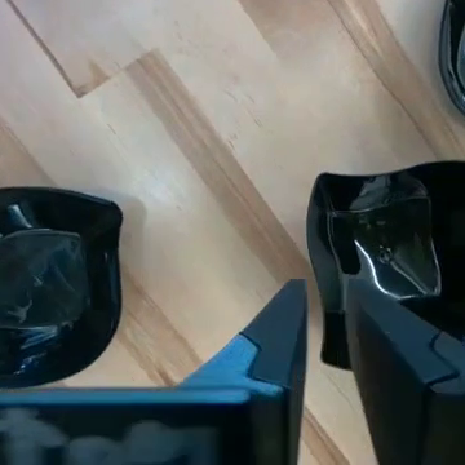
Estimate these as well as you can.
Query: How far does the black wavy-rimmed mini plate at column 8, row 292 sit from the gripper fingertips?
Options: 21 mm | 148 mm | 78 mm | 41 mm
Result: 148 mm
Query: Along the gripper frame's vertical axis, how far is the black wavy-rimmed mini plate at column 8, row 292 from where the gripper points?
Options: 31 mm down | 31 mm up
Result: 31 mm down
